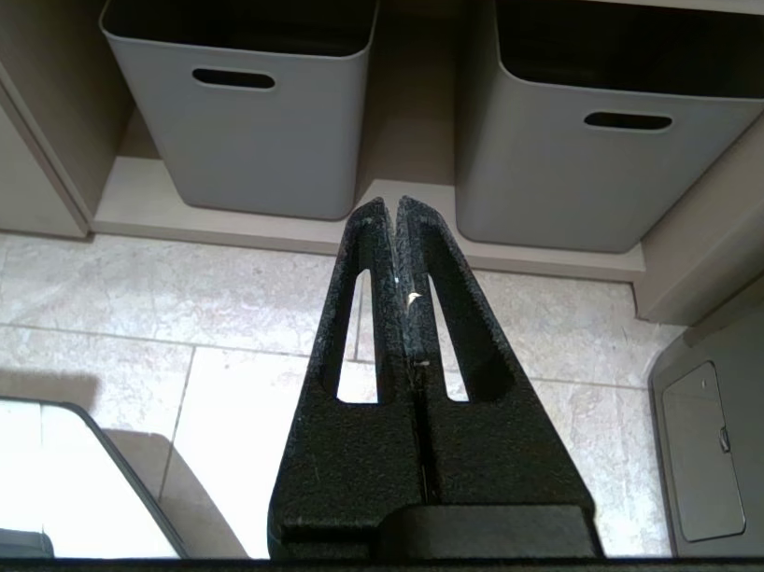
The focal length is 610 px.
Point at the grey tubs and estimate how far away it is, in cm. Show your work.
Position in the image: (236, 96)
Edge pixels: (127, 81), (363, 104)
Span in pixels = √((363 − 127)² + (104 − 81)²) = 237 px
Real span ≈ 23.6 cm
Distance = focal length × real span / span in pixels = 610 × 23.6 / 237 = 60.7 cm
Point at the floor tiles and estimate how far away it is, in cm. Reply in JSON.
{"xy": [23, 300], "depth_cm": 78.4}
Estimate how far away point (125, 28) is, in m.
0.604
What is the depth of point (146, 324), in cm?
77.0
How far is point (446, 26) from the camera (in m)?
1.024
